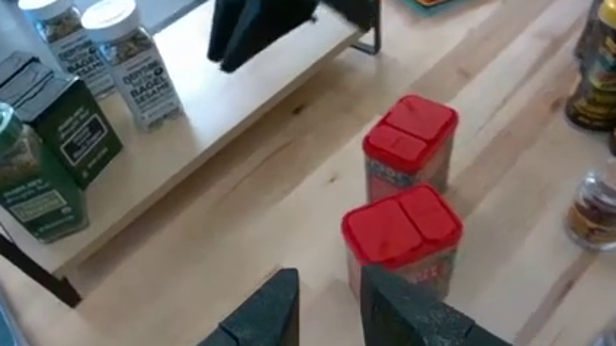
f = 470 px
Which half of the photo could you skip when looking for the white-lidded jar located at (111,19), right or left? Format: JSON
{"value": "right"}
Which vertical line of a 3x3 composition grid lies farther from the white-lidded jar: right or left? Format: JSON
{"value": "right"}
